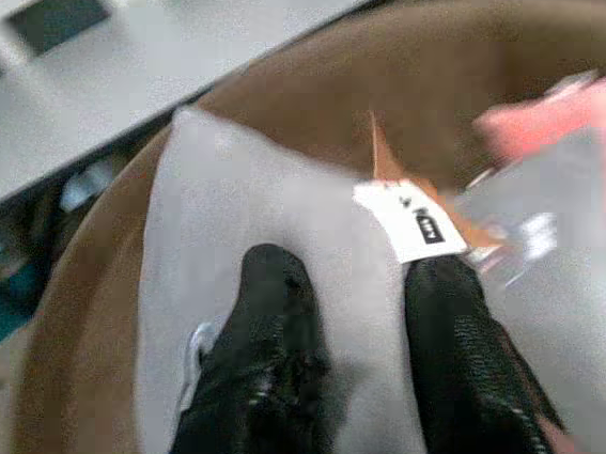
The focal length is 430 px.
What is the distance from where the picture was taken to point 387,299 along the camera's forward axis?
0.244 feet

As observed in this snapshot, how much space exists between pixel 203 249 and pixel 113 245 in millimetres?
370

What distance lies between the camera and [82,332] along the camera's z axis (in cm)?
42.6

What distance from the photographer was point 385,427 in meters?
0.06

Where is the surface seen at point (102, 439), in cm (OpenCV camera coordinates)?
(-17.3, 18.3, 38.3)

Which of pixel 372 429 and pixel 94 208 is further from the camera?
pixel 94 208

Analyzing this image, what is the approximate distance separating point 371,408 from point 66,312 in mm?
446

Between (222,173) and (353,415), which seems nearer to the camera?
(353,415)

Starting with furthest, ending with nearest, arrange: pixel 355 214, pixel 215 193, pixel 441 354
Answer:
pixel 215 193, pixel 355 214, pixel 441 354

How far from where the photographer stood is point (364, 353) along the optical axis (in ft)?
0.23

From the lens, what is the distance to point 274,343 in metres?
0.06

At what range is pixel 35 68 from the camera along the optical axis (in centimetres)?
99.5

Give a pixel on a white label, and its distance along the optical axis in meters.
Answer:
[412,221], 0.083 meters

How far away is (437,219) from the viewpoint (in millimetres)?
85

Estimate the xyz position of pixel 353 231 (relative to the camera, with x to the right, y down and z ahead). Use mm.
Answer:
(10, 1, 87)

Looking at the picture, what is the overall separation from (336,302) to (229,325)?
0.02 meters

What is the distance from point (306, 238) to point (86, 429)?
385mm

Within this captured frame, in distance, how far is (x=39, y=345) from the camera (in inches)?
16.65
